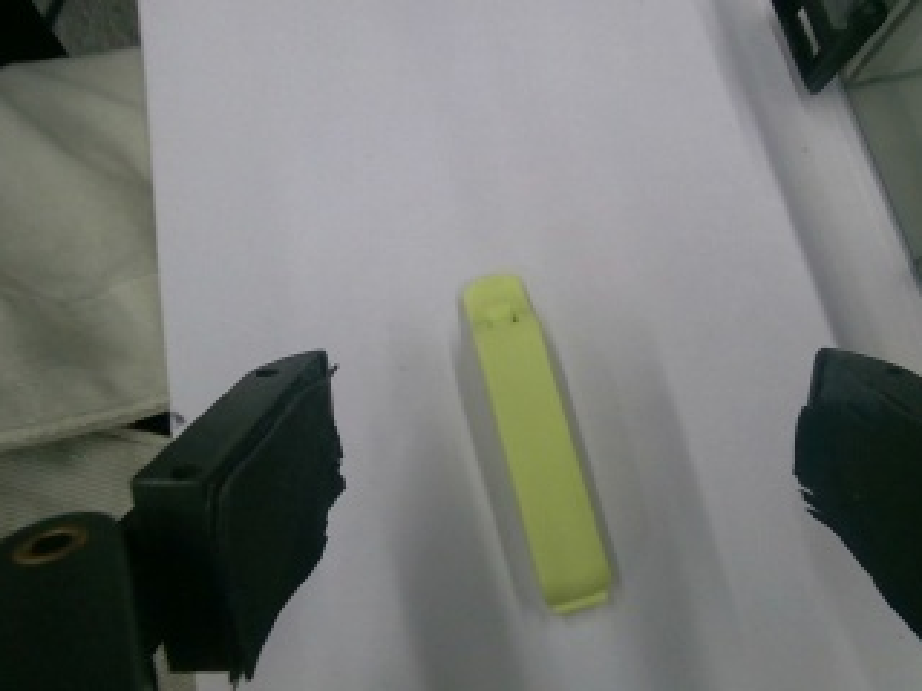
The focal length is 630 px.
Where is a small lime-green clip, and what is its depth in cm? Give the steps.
Position in the image: (514, 361)
Opposite edges: (493, 278), (582, 606)
Size in pixels = sqrt((582 - 493)^2 + (606 - 278)^2) = 340 px
Actual size ≈ 6.6 cm
Distance from the camera = focal length * actual size / size in pixels = 630 * 6.6 / 340 = 12.2 cm
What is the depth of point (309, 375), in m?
0.087
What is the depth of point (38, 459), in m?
0.137
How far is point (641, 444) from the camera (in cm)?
12.9
